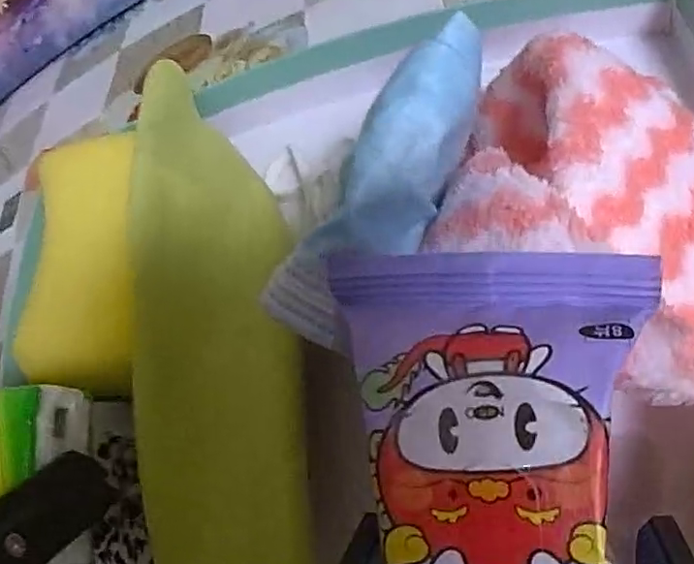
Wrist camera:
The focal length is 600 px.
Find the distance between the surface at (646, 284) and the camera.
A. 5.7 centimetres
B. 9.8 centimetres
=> B
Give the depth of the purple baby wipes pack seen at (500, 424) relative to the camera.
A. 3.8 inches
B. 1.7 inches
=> A
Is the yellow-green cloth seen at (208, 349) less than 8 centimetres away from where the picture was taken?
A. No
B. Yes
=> A
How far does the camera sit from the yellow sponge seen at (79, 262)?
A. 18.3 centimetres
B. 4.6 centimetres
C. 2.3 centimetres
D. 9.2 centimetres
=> A
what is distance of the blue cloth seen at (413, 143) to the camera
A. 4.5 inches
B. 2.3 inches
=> A
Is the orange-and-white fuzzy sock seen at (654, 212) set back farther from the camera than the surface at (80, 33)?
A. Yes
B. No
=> B
